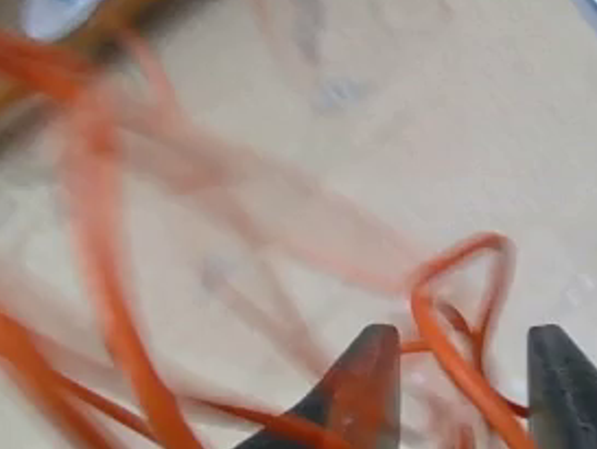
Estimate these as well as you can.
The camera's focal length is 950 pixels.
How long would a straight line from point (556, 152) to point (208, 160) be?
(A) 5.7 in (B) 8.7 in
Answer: (A)
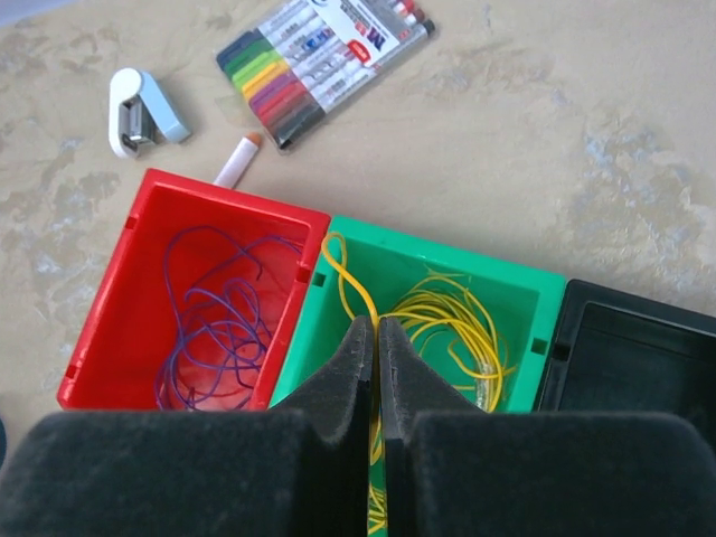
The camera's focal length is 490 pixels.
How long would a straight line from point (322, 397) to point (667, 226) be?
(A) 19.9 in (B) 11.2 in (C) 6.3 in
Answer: (B)
